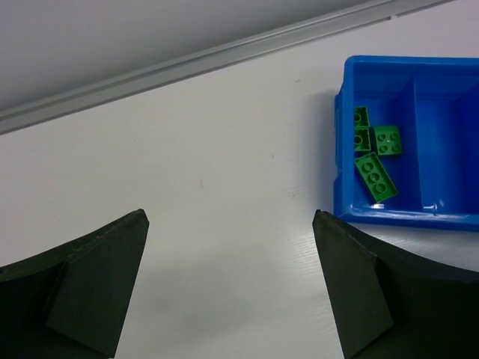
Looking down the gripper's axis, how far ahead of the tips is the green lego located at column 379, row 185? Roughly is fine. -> 159 mm.
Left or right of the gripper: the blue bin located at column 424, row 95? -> Right.
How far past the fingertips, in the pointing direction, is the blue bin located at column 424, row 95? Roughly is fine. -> 268 mm.
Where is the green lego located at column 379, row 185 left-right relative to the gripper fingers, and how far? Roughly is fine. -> Right 189 mm.
